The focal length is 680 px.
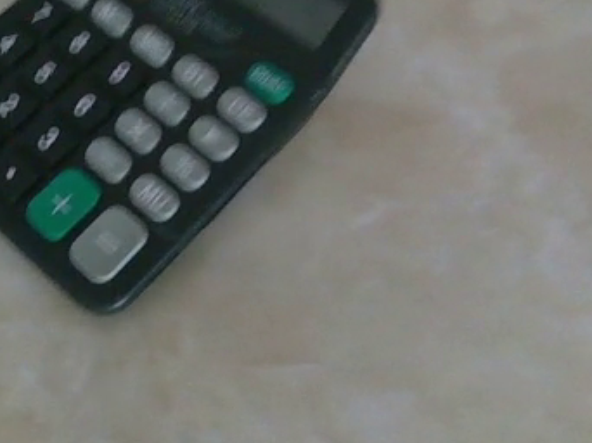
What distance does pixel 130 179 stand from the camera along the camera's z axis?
22.2 centimetres

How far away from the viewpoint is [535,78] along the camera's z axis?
0.279 metres

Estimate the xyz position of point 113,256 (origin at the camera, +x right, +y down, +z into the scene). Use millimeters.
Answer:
(-57, 11, 212)

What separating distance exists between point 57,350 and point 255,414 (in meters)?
0.065

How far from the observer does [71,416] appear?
0.202 m

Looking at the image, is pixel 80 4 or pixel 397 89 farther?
pixel 397 89

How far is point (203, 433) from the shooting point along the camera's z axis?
20.3cm

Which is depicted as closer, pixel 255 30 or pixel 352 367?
pixel 352 367

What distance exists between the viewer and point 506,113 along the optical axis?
269 mm

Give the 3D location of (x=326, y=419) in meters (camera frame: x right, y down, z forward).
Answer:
(0.009, 0.059, 0.208)

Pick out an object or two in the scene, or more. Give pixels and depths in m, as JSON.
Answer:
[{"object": "black desk calculator", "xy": [134, 85], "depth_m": 0.233}]

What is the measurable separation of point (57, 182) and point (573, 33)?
0.722ft

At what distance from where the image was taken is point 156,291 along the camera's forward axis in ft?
0.730

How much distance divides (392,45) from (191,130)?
10.3 centimetres

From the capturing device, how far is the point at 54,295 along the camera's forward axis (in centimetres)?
21.9

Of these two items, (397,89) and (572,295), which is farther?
(397,89)

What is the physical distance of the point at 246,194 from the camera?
243mm

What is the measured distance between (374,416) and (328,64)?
0.116 meters
